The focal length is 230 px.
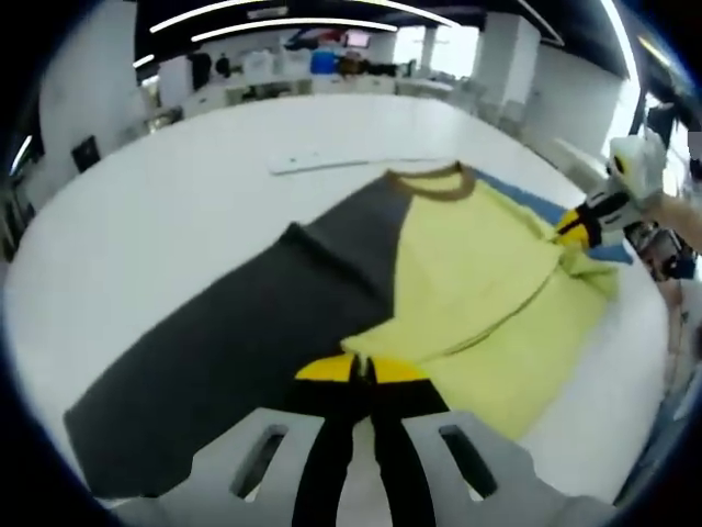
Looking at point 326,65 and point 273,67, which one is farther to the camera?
point 326,65

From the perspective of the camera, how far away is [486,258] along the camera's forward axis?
0.607 feet

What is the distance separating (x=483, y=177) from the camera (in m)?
0.293

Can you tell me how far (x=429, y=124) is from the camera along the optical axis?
1.572 feet

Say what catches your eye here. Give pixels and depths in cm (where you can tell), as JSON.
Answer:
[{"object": "thin white strip", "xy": [329, 163], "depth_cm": 28.0}, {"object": "brown collar", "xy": [430, 182], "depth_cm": 26.1}, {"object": "yellow T-shirt", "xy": [483, 275], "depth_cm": 17.0}, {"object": "white table", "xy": [153, 210]}, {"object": "dark grey template sheet", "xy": [241, 340], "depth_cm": 12.3}]

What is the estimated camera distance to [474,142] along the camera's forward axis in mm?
438

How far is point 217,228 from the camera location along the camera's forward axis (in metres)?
0.187

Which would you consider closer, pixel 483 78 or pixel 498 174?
pixel 498 174

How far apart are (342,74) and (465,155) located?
1.943m

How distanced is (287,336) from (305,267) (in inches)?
2.14

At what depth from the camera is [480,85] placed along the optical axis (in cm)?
158.6

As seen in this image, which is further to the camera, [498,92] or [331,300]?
[498,92]

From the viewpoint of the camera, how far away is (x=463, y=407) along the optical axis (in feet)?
0.316

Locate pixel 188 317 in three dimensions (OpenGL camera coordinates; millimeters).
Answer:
(-120, -42, -126)

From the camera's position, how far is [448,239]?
19.6 cm

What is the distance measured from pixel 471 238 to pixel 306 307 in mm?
157

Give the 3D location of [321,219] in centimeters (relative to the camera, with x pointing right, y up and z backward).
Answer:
(-3.4, 3.4, -20.3)

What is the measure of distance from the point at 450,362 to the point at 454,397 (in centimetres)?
2.2
